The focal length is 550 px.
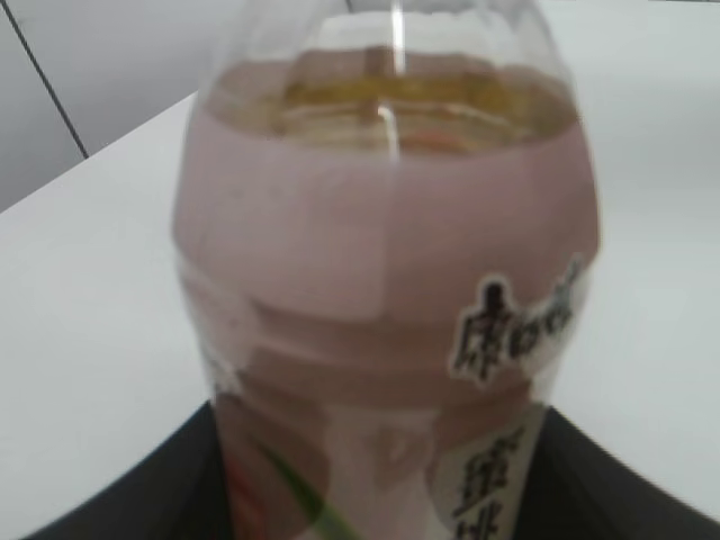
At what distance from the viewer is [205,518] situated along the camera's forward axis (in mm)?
83

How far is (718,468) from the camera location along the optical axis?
0.663ft

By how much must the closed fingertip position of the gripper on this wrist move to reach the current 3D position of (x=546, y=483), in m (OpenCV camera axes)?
(0.026, 0.001, -0.033)

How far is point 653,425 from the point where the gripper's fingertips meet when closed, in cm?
15.2

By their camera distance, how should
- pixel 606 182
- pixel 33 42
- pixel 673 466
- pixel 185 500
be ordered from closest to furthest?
pixel 185 500 → pixel 673 466 → pixel 606 182 → pixel 33 42

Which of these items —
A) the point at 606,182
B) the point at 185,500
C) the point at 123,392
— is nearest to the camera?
the point at 185,500

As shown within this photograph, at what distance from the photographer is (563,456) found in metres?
0.085

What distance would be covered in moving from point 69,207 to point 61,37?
230 mm

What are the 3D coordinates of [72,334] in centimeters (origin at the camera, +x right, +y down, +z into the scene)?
(-14.9, 4.3, 29.0)

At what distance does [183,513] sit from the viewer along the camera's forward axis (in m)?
0.073

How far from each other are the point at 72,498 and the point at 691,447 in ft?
0.788

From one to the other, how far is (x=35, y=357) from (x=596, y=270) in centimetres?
28.7

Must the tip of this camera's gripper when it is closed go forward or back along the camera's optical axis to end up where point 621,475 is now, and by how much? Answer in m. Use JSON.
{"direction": "back", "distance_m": 0.039}

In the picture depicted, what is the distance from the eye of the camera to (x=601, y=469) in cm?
8.2

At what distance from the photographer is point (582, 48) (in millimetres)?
464

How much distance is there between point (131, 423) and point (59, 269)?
13.5cm

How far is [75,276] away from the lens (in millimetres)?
325

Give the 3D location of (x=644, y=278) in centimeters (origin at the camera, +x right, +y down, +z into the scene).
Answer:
(13.9, 1.3, 27.3)

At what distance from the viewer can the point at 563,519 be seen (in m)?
0.080

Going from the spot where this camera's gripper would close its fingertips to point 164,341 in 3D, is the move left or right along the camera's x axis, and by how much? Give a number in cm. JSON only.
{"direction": "left", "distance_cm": 10.0}

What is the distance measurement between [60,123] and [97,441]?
0.403m

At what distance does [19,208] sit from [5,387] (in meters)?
0.168

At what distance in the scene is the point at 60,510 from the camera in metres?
0.219

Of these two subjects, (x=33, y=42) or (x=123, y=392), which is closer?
(x=123, y=392)

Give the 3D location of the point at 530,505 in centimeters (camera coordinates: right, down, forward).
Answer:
(2.9, 4.3, 9.4)

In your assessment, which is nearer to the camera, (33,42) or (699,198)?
(699,198)
